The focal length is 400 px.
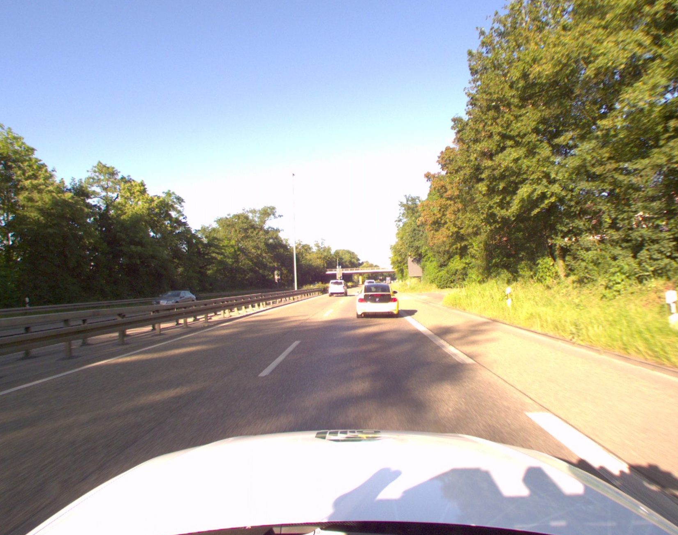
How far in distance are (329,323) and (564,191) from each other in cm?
1055

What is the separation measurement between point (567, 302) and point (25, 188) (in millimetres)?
33689

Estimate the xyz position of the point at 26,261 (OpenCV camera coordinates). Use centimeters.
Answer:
(-2231, -41, 2871)

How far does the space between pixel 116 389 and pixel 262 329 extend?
7.65 m

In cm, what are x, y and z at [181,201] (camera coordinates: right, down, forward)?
(-2060, -841, 5246)

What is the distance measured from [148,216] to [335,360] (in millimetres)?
45088

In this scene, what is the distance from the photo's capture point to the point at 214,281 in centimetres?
6243

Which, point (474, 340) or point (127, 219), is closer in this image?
point (474, 340)

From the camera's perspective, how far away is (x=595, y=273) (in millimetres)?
14983

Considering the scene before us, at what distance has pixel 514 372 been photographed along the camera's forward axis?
6.55 m

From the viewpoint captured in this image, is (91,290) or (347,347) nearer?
(347,347)

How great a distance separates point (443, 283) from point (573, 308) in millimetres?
32799

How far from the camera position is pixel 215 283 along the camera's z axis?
62.4 m

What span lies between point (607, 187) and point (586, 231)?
2939 mm

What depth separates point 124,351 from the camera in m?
9.61

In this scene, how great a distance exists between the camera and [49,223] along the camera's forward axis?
28.4 metres

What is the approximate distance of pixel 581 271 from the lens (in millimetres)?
14863

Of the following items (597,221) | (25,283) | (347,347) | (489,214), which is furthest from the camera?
(25,283)

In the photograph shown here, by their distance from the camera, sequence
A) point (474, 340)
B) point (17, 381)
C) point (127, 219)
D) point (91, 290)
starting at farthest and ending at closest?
point (127, 219) → point (91, 290) → point (474, 340) → point (17, 381)

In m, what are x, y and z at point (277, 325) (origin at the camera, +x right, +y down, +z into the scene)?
(-2.28, 2.13, 14.75)

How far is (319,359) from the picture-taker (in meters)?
7.90

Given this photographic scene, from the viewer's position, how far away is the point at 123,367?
7573 millimetres

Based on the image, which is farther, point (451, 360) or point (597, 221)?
point (597, 221)
